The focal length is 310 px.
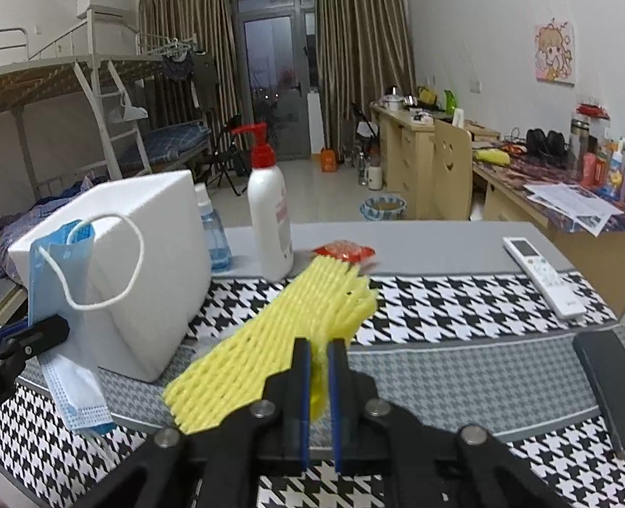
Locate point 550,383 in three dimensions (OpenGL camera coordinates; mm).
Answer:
(232, -124, -220)

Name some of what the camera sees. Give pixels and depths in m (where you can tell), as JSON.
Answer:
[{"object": "table", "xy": [446, 236], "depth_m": 0.477}, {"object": "yellow foam net sleeve", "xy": [277, 338]}]

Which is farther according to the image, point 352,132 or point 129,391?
point 352,132

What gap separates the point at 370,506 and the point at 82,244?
24.4 cm

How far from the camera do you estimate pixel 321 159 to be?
3.291 m

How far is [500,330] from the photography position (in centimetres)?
29.2

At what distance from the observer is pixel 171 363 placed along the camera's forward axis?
291 millimetres

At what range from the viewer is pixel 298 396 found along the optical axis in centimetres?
7.9

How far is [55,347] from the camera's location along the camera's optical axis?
5.66 inches

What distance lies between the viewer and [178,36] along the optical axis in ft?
9.544

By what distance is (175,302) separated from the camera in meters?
0.308

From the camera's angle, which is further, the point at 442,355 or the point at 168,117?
the point at 168,117

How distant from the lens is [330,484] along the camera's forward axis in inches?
7.14

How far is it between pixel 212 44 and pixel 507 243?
3874 millimetres

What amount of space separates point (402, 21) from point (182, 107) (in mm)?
2843

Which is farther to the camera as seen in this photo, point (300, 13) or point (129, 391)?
point (300, 13)

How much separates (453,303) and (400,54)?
364.0 centimetres

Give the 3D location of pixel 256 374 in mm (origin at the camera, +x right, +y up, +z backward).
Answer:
(-23, -50, -123)
